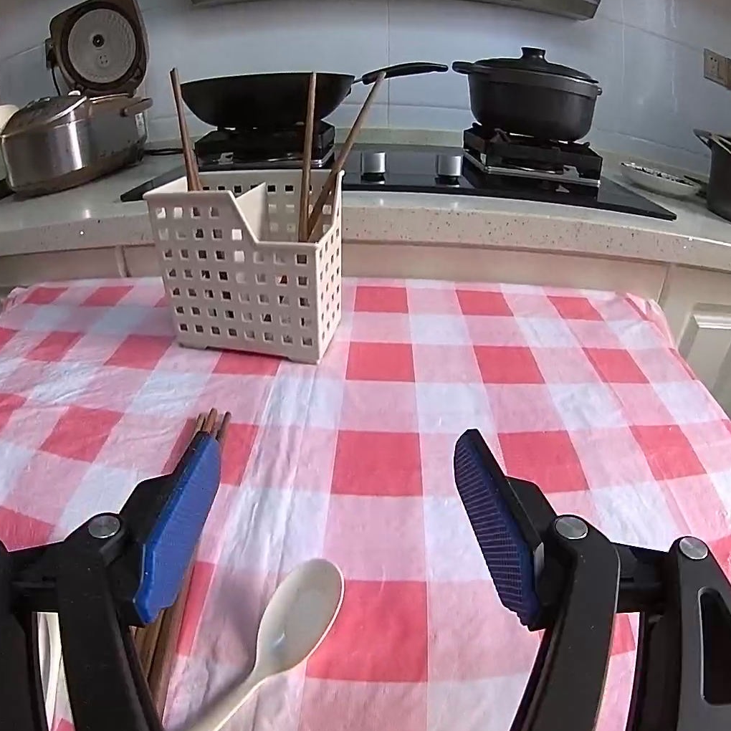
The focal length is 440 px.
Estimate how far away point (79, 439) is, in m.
0.291
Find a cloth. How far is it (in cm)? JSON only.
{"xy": [80, 399], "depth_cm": 33.2}
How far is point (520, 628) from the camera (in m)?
0.170
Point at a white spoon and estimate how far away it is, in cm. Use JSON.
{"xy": [299, 615], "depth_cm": 17.7}
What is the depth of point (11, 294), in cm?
55.2
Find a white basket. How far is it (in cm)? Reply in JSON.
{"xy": [244, 286], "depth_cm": 34.8}
